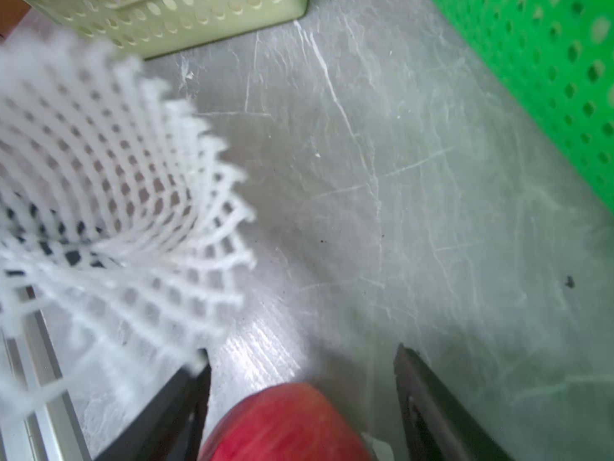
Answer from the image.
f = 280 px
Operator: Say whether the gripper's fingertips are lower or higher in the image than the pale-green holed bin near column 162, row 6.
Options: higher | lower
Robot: lower
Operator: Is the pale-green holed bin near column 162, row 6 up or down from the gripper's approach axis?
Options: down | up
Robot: up
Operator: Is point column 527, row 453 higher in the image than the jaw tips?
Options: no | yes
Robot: no
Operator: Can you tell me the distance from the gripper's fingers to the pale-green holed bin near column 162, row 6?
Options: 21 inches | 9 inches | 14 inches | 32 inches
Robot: 9 inches
